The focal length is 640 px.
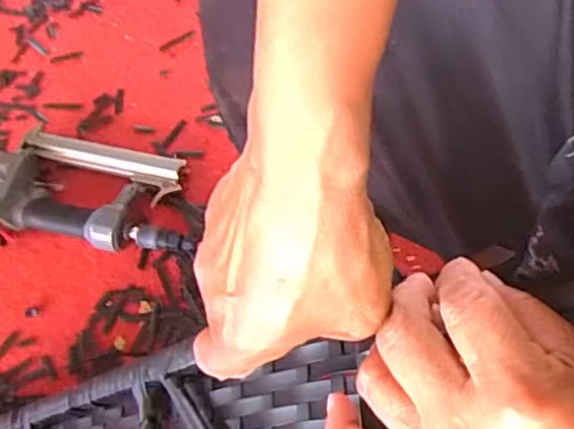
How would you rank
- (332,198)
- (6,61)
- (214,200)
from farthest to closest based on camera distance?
(6,61) → (214,200) → (332,198)

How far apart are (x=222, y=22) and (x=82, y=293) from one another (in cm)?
49.7

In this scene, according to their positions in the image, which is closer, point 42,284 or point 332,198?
point 332,198

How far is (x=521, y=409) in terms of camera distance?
180 millimetres

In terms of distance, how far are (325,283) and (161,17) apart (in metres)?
0.843

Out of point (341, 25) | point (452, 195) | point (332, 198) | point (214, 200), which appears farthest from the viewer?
point (452, 195)

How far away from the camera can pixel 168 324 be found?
29.79 inches

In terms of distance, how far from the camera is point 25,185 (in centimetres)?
82.4

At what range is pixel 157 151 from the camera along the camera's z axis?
2.855 feet

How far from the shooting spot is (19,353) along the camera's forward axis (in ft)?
2.531

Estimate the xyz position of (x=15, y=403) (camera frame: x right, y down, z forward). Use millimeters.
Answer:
(-306, 214, 739)

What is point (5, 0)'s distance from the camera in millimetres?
1034

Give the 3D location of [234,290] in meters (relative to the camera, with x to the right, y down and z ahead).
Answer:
(-0.018, 0.027, 0.225)

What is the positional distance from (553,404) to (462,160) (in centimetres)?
17.7

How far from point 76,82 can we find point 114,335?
38.7cm

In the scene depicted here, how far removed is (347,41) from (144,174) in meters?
0.686

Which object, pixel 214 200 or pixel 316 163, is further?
pixel 214 200

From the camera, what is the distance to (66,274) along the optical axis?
2.653 feet

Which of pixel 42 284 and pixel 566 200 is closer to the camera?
pixel 566 200

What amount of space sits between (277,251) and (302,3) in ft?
0.254

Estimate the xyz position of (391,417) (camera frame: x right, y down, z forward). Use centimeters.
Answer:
(3.7, 7.2, 22.3)

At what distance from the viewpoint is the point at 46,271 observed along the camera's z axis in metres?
0.815

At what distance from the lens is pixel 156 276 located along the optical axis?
2.605ft
